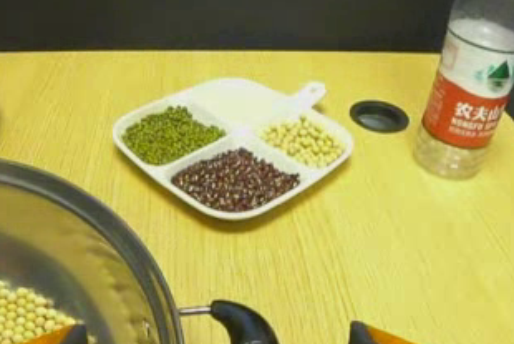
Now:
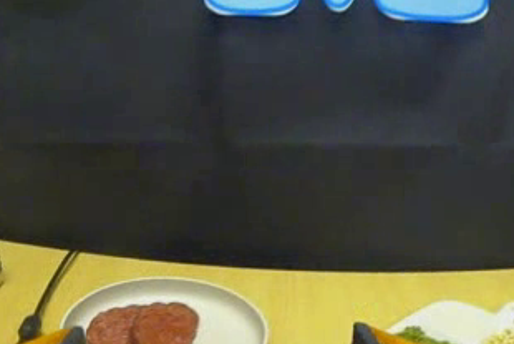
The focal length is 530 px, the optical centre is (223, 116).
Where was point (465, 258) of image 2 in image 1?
[275, 42]
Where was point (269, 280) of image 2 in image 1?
[36, 63]
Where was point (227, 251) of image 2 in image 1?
[5, 43]
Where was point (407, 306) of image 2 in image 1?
[180, 83]
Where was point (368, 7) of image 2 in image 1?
out of view
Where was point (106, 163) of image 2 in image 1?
out of view
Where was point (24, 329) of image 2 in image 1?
out of view
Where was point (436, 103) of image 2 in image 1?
out of view
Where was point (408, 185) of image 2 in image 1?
out of view
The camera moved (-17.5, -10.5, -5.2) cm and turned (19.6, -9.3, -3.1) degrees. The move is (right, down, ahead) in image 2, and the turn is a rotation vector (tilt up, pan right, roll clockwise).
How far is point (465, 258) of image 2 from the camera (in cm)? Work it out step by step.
Match in image 1: (275, 42)
Lens distortion: too large to triangulate
Depth by eye ≈ 67.9 cm
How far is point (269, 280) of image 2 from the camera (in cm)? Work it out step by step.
Match in image 1: (36, 63)
Lens distortion: too large to triangulate
Depth by eye ≈ 63.7 cm
